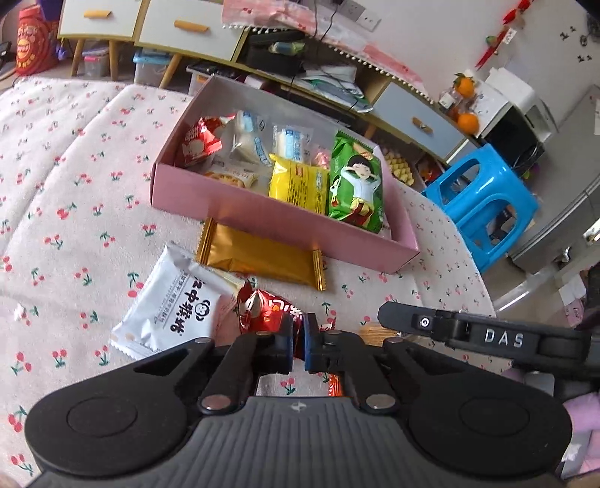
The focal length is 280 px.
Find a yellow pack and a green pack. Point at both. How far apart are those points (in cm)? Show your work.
Yellow pack: pixel (298, 181), depth: about 24.2 cm
Green pack: pixel (356, 183), depth: about 23.7 cm
Gap across the image: about 5.1 cm
Depth gap = 24.2 - 23.7 = 0.5 cm
Total distance = sqrt(gap across the image^2 + depth gap^2) = sqrt(5.1^2 + 0.5^2) = 5.1 cm
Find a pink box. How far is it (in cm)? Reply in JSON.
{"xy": [263, 215], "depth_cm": 20.9}
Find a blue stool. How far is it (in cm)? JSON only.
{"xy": [484, 202], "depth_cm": 79.1}
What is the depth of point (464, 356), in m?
0.274
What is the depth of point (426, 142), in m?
1.048
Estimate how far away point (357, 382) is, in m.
0.067
